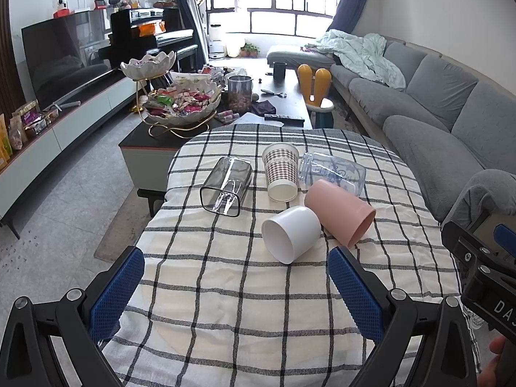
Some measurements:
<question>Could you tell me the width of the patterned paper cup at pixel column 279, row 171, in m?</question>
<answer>0.052</answer>
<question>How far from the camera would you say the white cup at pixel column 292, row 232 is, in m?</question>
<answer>0.268</answer>
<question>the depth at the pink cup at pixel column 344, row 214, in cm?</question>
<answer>29.2</answer>
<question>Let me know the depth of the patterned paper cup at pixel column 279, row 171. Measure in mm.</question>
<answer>371</answer>
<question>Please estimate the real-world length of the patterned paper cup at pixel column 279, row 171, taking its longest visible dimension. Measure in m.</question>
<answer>0.076</answer>
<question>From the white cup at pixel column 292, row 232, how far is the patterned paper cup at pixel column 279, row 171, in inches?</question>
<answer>5.2</answer>
